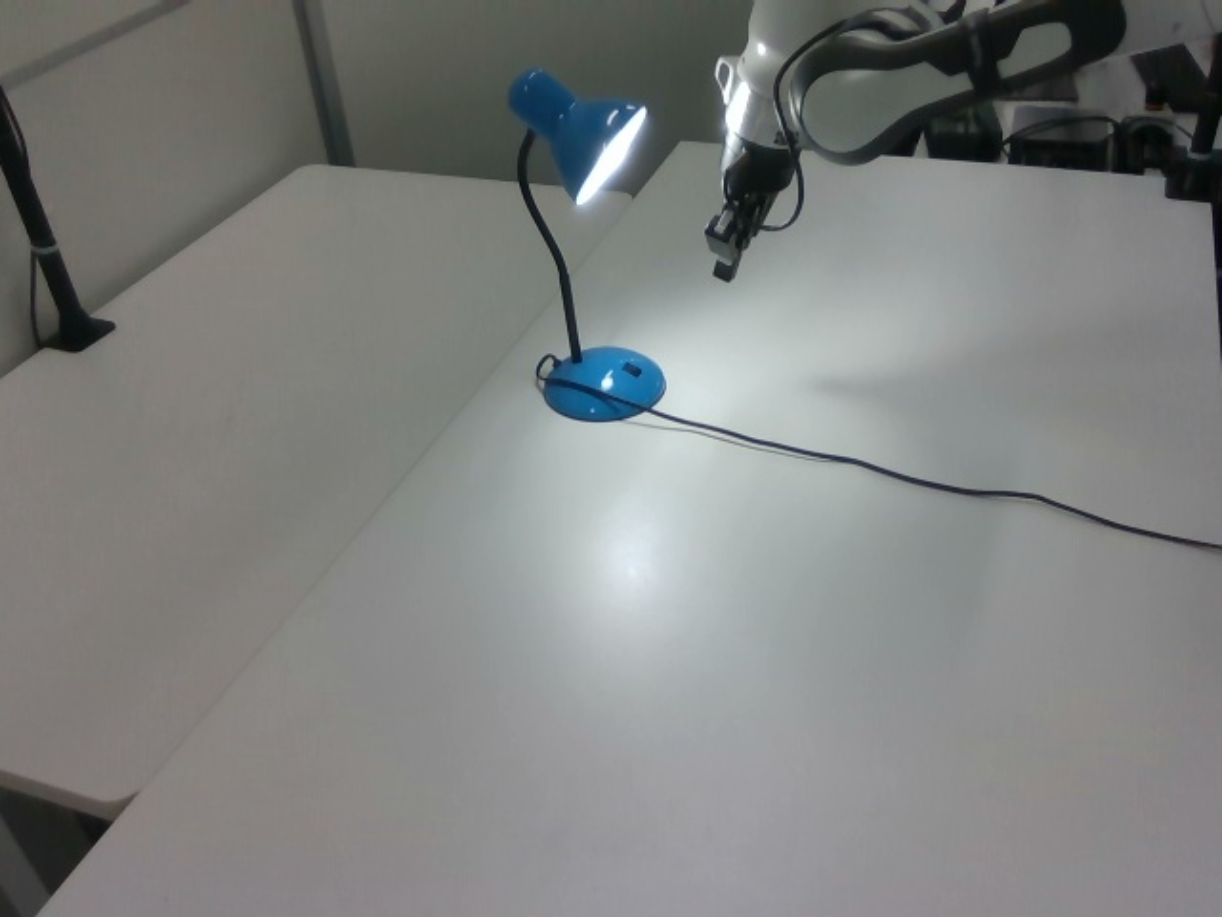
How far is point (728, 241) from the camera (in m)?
1.150
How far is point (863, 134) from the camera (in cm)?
94.1
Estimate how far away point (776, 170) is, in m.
1.116
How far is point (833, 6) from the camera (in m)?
0.991
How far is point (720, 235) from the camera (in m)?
1.147
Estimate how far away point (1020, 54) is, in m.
0.870
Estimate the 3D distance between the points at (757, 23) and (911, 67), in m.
0.179
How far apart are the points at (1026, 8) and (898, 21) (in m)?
0.140
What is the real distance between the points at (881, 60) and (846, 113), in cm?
4.7
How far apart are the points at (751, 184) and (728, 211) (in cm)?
3.8
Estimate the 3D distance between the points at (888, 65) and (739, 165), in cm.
22.9
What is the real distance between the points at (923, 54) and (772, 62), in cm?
17.3
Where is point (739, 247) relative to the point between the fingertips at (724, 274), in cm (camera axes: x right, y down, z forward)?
1.1, -2.0, -4.9
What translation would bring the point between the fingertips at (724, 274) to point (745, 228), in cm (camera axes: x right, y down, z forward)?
1.4, -3.5, -7.0
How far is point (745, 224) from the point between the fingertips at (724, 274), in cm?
8.1
